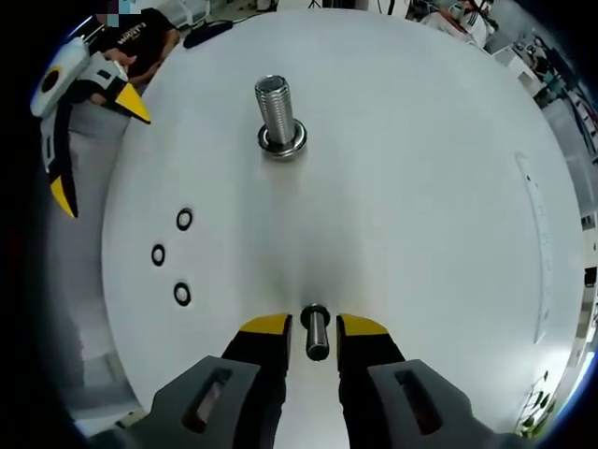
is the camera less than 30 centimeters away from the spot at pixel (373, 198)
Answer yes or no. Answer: yes
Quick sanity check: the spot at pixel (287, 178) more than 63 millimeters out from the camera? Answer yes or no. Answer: yes
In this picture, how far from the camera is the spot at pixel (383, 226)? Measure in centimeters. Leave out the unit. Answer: 13.8
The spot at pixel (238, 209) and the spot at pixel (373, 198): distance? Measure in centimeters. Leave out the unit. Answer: 10.2
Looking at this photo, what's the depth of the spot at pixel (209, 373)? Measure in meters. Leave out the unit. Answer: 0.050
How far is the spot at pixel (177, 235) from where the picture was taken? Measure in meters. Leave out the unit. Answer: 0.144
